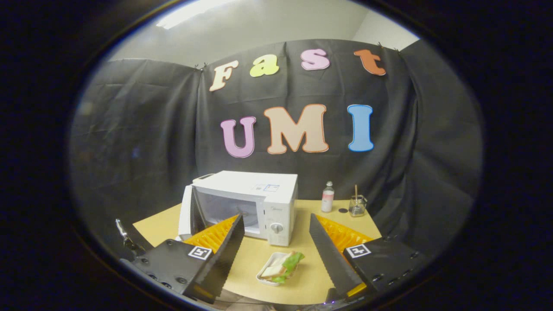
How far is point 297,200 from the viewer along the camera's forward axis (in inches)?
33.78

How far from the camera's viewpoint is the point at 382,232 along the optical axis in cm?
70.0

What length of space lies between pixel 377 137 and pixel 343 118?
0.24 m

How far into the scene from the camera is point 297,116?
30.19 inches

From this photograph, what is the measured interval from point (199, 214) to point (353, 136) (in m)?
0.90

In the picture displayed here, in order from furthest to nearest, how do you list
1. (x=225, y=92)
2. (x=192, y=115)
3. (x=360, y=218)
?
(x=192, y=115) → (x=225, y=92) → (x=360, y=218)

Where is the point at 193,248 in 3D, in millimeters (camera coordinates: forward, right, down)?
(64, -61, 73)

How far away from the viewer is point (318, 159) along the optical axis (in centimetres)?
77.8

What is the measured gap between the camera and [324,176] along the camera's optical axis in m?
0.79

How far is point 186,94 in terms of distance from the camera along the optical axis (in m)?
0.88

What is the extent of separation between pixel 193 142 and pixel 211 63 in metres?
0.89

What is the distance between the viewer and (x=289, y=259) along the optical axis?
0.888ft

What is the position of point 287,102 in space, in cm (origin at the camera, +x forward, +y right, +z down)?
(76.7, 5.8, -37.8)

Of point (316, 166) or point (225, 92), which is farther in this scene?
point (225, 92)

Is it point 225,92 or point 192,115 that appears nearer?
point 225,92

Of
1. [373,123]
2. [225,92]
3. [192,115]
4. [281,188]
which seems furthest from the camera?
[192,115]

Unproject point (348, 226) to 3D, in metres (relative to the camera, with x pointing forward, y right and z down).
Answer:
(0.520, 0.333, 0.360)

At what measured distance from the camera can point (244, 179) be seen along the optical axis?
59.7cm

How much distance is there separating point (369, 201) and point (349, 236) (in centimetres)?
88.2

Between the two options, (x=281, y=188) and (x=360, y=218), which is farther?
(x=360, y=218)

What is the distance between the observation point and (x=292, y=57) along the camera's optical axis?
0.70 metres

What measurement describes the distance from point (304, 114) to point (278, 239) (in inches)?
28.18

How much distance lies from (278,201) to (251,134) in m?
0.60
